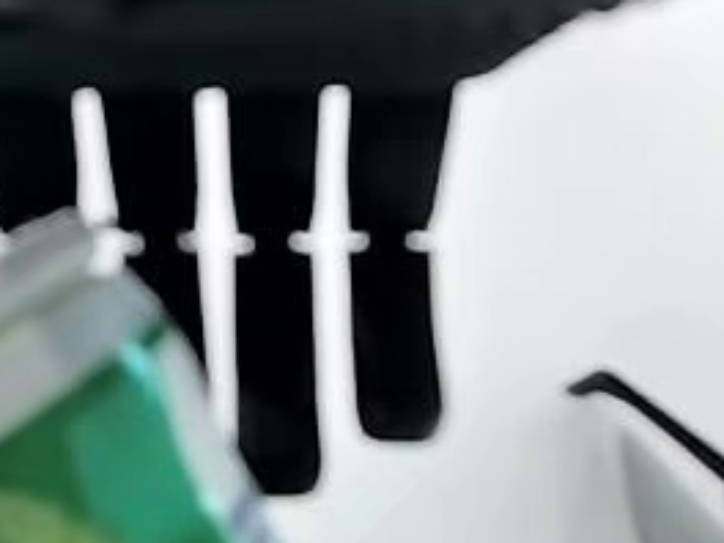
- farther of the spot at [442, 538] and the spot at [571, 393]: the spot at [571, 393]
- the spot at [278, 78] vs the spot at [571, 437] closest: the spot at [278, 78]
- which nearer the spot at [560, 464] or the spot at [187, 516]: the spot at [187, 516]
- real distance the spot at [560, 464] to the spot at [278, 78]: 1305 mm
